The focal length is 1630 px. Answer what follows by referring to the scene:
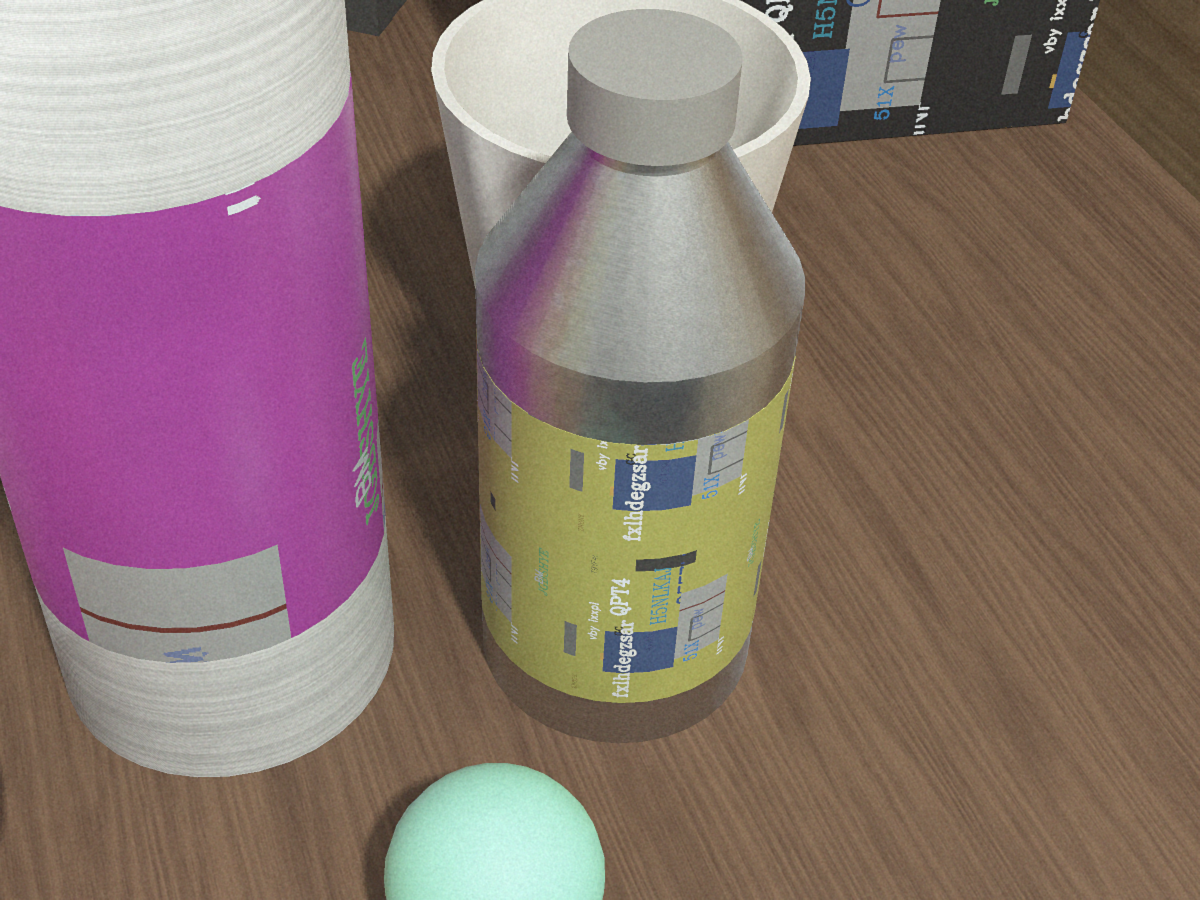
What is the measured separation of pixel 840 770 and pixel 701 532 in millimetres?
76

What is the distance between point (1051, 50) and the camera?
53.4cm

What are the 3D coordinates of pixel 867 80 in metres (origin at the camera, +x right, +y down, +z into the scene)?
(0.087, -0.120, 0.528)

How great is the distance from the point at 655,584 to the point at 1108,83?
0.362m

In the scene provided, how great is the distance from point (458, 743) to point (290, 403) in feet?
0.345

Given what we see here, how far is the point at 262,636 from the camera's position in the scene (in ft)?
1.077

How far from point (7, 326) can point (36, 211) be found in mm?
29

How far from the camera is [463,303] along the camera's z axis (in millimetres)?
476

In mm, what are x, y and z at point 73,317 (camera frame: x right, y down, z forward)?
(-86, -22, 266)

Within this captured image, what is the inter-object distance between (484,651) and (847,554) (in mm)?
96

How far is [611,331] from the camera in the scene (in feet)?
0.948

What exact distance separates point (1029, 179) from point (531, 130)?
185mm

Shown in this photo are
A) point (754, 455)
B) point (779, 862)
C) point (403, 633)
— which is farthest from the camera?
point (403, 633)

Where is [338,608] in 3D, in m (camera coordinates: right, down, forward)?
(-0.055, 0.033, 0.340)

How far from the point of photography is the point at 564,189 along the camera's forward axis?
29.0 centimetres

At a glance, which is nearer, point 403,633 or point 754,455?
point 754,455

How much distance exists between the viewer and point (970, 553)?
0.412 metres

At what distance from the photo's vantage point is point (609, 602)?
333 mm

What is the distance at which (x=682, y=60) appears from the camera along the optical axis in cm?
27.9

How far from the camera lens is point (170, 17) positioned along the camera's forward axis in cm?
23.3

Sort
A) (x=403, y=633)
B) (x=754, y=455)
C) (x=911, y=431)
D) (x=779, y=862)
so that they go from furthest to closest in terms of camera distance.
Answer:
(x=911, y=431)
(x=403, y=633)
(x=779, y=862)
(x=754, y=455)

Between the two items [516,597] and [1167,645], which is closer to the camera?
[516,597]
